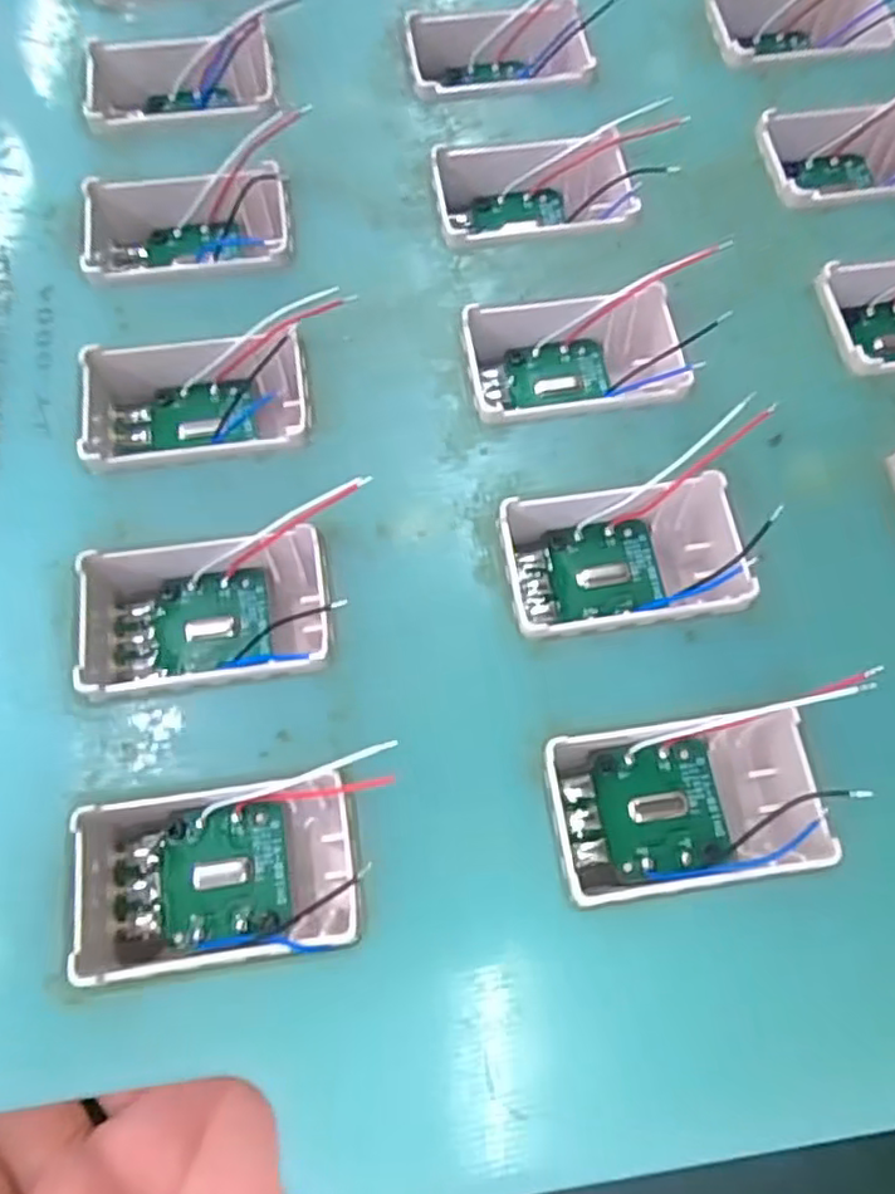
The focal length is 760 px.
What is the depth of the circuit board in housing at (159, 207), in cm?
12.3
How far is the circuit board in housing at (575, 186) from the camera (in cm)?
12.6
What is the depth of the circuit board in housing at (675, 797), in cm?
9.3
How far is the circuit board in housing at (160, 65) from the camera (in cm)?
13.2
